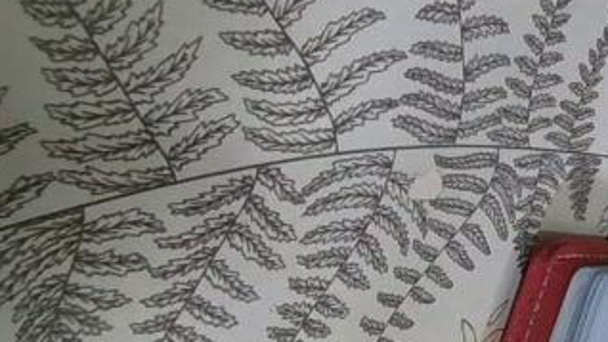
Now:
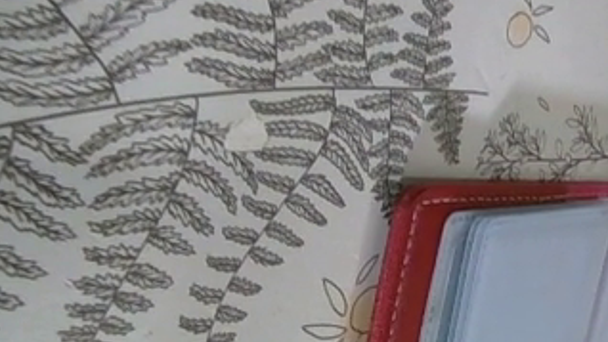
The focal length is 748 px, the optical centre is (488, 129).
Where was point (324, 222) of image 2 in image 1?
[471, 267]
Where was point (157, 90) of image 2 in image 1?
[367, 142]
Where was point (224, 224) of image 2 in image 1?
[396, 264]
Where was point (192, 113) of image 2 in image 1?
[389, 164]
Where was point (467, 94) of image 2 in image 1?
[601, 158]
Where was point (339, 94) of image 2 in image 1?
[502, 153]
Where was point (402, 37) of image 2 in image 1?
[559, 103]
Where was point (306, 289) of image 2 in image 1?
[448, 327]
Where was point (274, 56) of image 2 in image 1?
[459, 116]
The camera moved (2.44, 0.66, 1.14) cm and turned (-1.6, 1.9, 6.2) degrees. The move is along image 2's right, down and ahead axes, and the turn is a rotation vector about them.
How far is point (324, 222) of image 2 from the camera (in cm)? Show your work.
Same point in image 1: (471, 267)
Lens distortion: small
Corrected for the turn = (471, 267) rotated by (1.6, -1.9, -6.2) degrees = (460, 248)
Parallax in x = 460 - 324 = 136 px
Pixels from centre = 460 - 488 = -28 px
Depth = (focal length * move right - pixels from centre * move ahead) / parallax = (748 * 2.44 - (-28) * 1.14) / 136 = (1825.12 - (-31.92)) / 136 = 1857.04 / 136 = 13.7 cm
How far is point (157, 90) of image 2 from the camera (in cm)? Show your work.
Same point in image 1: (367, 142)
Lens distortion: small
Corrected for the turn = (367, 142) rotated by (1.6, -1.9, -6.2) degrees = (342, 136)
Parallax in x = 342 - 157 = 185 px
Pixels from centre = 342 - 488 = -146 px
Depth = (focal length * move right - pixels from centre * move ahead) / parallax = (748 * 2.44 - (-146) * 1.14) / 185 = (1825.12 - (-166.44)) / 185 = 1991.56 / 185 = 10.8 cm
